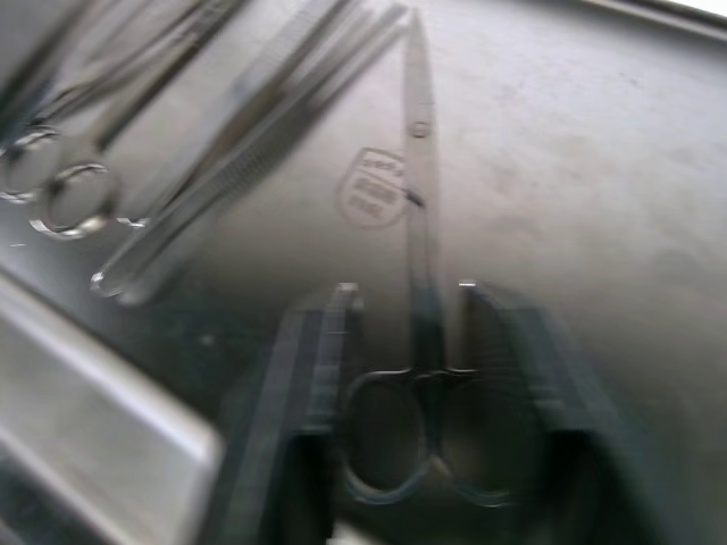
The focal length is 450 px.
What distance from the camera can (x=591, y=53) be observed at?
0.124 metres

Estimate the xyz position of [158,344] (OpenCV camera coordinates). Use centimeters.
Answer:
(-5.1, 1.9, 10.9)

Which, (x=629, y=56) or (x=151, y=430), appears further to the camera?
(x=629, y=56)

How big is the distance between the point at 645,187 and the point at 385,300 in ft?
0.241

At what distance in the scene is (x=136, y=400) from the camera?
4.10 inches

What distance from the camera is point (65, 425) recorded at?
0.336ft

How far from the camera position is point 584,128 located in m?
0.119

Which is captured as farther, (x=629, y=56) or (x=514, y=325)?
(x=629, y=56)

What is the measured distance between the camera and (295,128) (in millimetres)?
129

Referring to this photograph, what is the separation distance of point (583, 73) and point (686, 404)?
3.54 inches

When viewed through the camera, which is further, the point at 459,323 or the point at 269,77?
the point at 269,77

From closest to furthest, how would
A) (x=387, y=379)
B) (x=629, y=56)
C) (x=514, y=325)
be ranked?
1. (x=514, y=325)
2. (x=387, y=379)
3. (x=629, y=56)

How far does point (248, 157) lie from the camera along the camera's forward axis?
0.418 ft

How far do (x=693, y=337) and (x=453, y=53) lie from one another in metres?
0.099

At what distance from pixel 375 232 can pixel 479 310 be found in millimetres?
34

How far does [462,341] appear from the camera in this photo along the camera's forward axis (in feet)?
0.333

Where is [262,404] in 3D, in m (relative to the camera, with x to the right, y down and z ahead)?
(-0.014, 0.019, 0.061)

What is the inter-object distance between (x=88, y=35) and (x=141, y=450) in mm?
136

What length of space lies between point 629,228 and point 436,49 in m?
0.075

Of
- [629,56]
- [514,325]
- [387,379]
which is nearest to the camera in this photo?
[514,325]

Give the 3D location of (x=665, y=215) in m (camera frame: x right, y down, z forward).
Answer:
(0.076, -0.013, 0.111)

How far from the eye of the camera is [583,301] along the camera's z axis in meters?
0.105

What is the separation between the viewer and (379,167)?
12.4 centimetres
